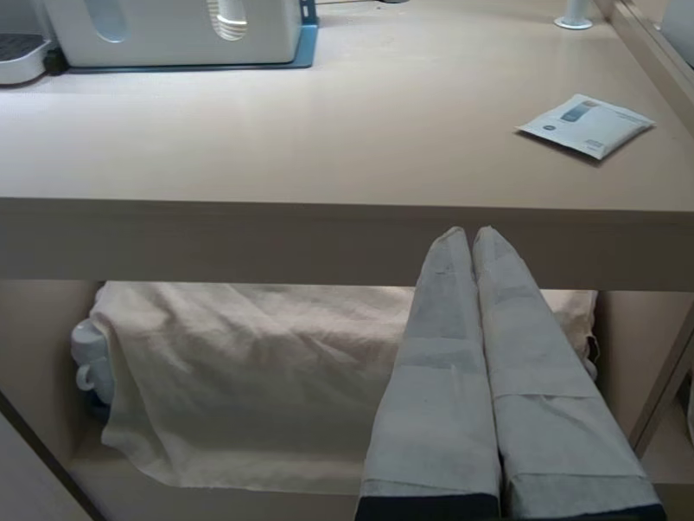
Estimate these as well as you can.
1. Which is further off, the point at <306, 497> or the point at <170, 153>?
The point at <306, 497>
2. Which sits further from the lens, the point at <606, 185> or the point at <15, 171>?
The point at <15, 171>
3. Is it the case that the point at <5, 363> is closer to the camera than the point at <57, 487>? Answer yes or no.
Yes
